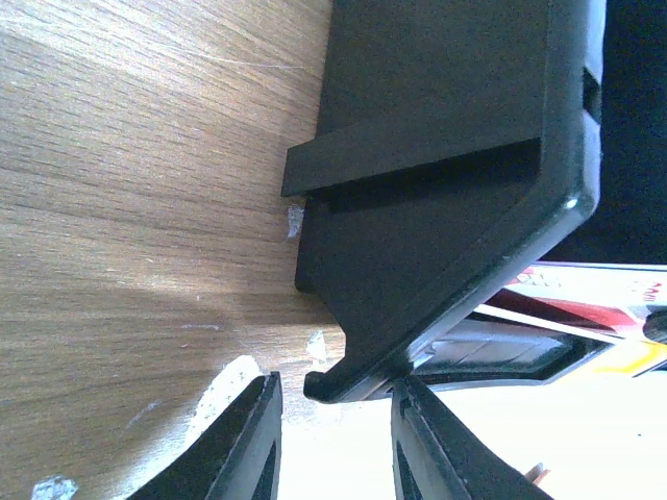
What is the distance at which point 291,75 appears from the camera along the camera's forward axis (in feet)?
0.400

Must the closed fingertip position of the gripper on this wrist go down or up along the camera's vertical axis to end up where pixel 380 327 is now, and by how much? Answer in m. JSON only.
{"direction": "up", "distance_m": 0.020}

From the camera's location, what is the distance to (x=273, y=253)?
0.116 meters

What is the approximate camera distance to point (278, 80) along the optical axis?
11.9 centimetres

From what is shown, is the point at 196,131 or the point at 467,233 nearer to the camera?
the point at 467,233

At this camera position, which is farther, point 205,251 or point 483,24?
point 205,251

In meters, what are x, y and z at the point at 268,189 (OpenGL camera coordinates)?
(-0.018, 0.018, -0.115)

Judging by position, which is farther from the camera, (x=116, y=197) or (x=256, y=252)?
(x=256, y=252)

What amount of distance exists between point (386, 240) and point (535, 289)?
1.39 inches

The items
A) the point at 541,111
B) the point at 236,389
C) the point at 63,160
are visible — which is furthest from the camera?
the point at 236,389

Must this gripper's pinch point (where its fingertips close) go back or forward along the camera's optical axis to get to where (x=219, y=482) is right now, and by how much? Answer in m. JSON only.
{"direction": "back", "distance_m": 0.039}

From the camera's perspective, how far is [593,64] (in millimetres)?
61

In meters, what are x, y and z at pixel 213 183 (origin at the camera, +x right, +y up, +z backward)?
(-0.030, 0.018, -0.104)

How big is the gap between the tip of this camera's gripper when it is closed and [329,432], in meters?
0.039

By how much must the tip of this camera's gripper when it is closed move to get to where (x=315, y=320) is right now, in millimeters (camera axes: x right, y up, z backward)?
(-6, 14, -30)

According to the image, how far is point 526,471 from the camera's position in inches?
8.53

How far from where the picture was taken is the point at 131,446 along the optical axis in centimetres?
8.9

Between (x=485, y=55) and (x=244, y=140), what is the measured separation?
0.064 m

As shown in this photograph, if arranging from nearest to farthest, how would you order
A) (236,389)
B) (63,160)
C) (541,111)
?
(541,111) < (63,160) < (236,389)

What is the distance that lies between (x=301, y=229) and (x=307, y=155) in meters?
0.022

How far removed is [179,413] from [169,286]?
0.030 metres

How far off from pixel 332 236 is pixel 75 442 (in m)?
0.072

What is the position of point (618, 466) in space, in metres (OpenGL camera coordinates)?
(0.231, -0.171, -0.326)

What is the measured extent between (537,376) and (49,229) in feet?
0.508

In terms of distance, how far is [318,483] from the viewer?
123 mm

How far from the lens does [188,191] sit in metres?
0.100

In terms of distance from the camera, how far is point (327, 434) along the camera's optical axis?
12.7 centimetres
